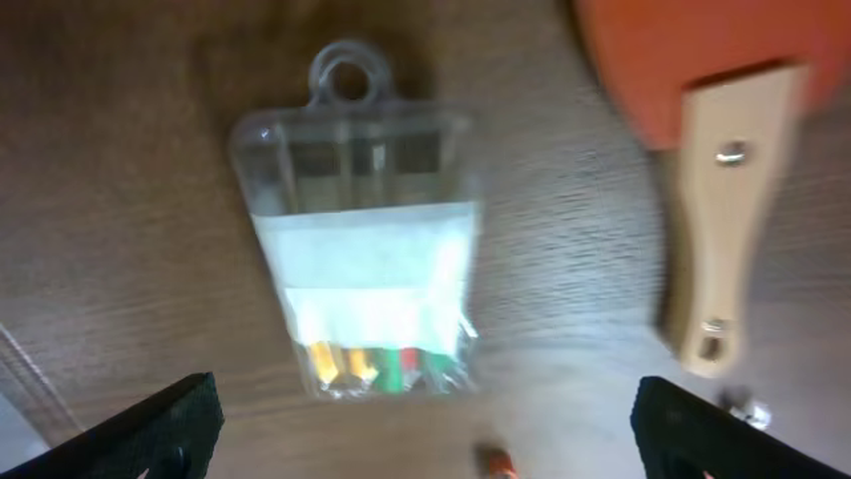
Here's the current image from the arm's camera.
Q: how far to the wooden handle at x=739, y=112 from gripper tips in each direction
[a] left by 10 cm, up by 5 cm and forward by 7 cm [b] right by 10 cm, up by 5 cm and forward by 7 cm [c] right by 10 cm, down by 5 cm and forward by 7 cm [d] left by 10 cm, down by 5 cm and forward by 7 cm
A: b
